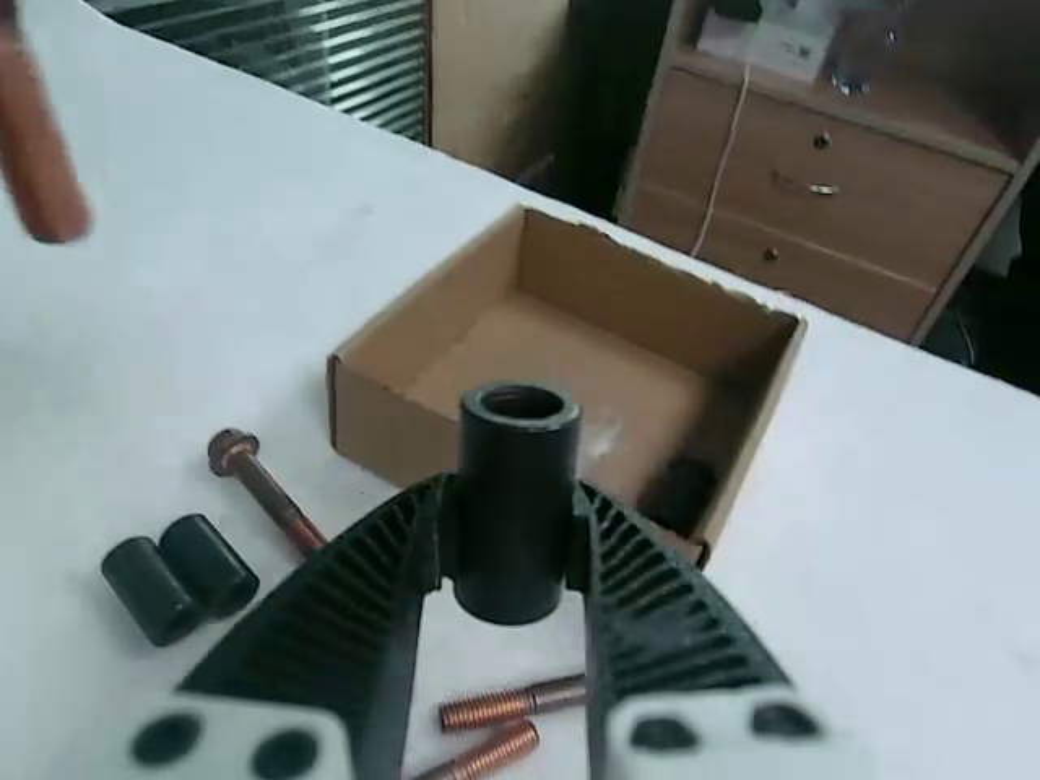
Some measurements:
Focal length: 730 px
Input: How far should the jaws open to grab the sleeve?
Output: approx. 23 millimetres
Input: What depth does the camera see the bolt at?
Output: approx. 274 millimetres
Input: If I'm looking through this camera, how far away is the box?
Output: approx. 273 millimetres
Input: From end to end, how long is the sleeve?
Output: approx. 42 millimetres
